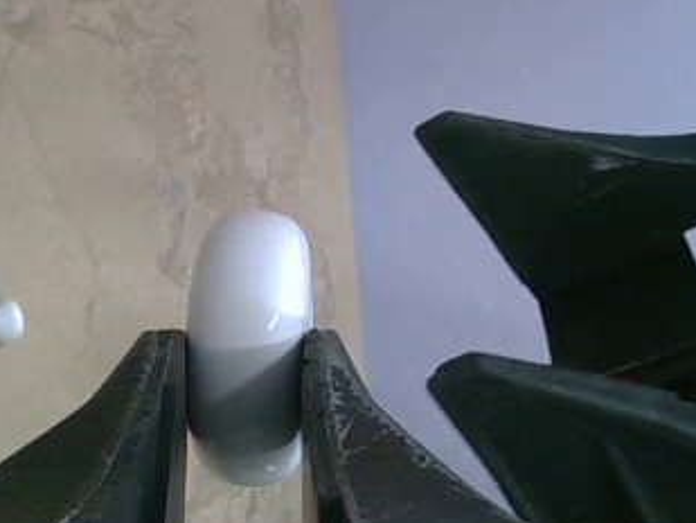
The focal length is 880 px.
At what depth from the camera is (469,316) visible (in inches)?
31.27

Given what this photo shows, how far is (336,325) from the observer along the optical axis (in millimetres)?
724

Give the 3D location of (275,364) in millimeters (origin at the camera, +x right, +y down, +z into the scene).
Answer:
(-11, 16, 138)

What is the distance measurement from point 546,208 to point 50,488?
0.673ft

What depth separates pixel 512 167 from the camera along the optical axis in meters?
0.26

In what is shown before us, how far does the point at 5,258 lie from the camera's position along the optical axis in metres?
0.32

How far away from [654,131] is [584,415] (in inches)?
24.42

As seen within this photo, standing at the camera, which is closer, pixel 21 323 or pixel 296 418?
pixel 296 418

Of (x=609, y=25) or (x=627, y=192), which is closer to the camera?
(x=627, y=192)

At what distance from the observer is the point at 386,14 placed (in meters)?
0.79

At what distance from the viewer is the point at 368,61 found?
79.5 cm

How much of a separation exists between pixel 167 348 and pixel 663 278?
0.598 feet

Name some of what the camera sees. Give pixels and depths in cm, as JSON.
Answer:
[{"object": "white charging case", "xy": [248, 332], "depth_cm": 13.8}]

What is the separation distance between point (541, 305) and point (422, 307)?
51.8cm

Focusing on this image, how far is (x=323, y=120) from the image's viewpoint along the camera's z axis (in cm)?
71.9

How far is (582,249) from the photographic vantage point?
27.3 cm

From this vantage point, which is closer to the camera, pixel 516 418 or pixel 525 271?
pixel 516 418

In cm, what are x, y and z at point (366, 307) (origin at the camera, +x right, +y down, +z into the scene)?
(1.6, 4.2, 81.6)
